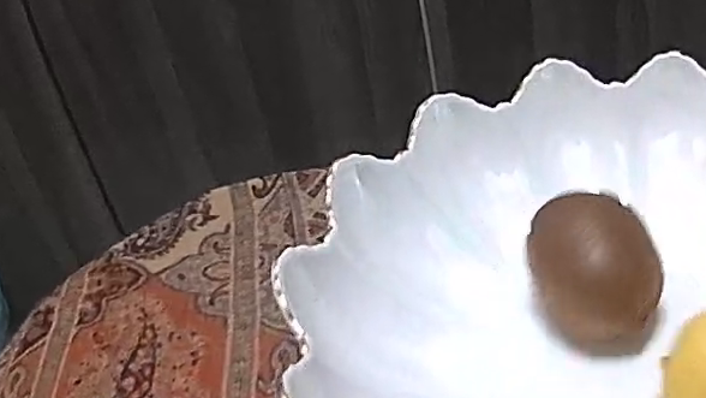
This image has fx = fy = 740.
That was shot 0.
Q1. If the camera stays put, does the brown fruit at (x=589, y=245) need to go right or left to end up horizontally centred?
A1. left

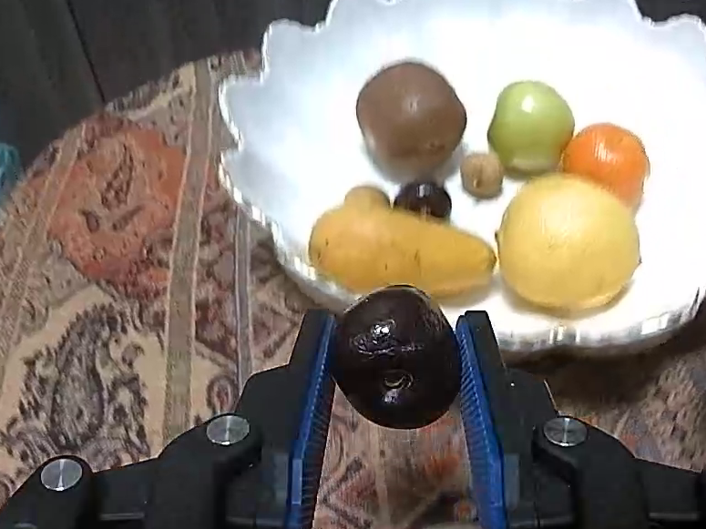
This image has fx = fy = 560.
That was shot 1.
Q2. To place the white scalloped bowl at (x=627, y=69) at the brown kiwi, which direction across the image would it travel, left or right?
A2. left

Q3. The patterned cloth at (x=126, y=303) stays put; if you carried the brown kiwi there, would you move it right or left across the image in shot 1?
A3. left

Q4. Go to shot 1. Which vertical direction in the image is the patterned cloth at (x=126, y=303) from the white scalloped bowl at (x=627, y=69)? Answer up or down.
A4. down

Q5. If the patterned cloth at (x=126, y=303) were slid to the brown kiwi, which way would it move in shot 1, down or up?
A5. up

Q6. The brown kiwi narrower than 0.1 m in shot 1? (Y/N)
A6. Y

